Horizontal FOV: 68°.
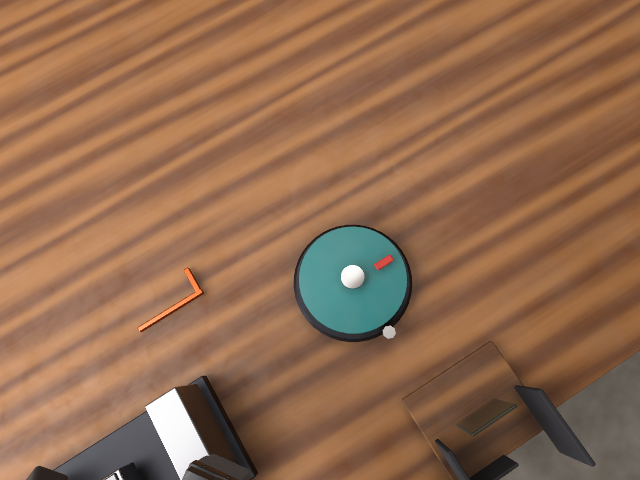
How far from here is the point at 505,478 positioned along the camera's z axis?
125.5cm

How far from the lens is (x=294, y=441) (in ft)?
1.962

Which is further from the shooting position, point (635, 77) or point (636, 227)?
point (635, 77)

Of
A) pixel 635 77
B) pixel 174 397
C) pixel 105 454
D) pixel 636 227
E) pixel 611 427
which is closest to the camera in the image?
pixel 174 397

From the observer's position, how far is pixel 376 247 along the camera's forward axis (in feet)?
2.030

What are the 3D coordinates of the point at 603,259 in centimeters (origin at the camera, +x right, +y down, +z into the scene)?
(38.0, 2.6, 63.1)

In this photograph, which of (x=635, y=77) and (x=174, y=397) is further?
(x=635, y=77)

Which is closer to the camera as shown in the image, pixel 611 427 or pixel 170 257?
pixel 170 257

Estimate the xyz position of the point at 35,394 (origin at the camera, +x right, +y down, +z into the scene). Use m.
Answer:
(-0.382, 0.207, 0.632)

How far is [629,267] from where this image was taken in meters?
0.626

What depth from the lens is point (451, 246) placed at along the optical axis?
0.647 meters

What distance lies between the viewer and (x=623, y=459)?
1249 millimetres

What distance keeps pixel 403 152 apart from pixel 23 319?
23.11 inches

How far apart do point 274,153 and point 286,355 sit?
291 mm

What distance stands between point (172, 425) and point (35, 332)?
27.9 centimetres

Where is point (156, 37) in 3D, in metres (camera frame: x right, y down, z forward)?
(-0.264, -0.327, 0.760)

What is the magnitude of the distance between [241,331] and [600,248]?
0.497 m

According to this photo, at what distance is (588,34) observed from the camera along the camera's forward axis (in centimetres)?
71.5

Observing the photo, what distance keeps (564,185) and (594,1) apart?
1.022 feet

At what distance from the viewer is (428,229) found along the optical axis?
0.655m

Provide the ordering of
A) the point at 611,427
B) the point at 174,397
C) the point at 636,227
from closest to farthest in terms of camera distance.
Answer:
1. the point at 174,397
2. the point at 636,227
3. the point at 611,427

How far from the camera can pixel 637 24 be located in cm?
71.4

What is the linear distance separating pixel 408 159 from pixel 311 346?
0.980 feet
